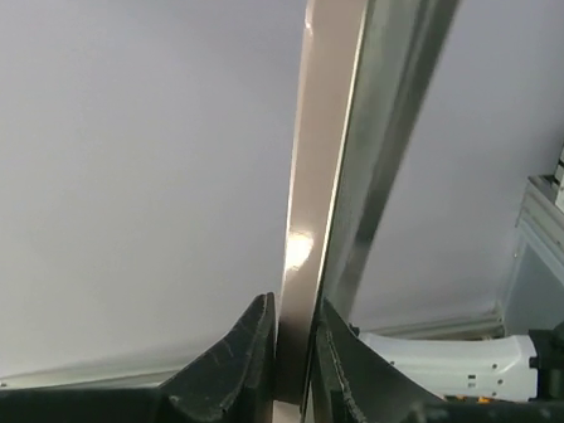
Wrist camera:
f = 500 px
Input: Let me check the distance from pixel (181, 98) to pixel (258, 372).
A: 56.9cm
B: 86.0cm
C: 37.7cm
Output: A
Input: which is nearer, pixel (450, 44) or pixel (57, 270)
A: pixel (57, 270)
B: pixel (450, 44)
Output: B
Input: Do you think pixel (181, 98) or pixel (460, 281) is closer to the camera?
A: pixel (181, 98)
B: pixel (460, 281)
Output: A
Input: More than 160cm between the camera and pixel (193, 277)?
A: No
B: Yes
Output: A
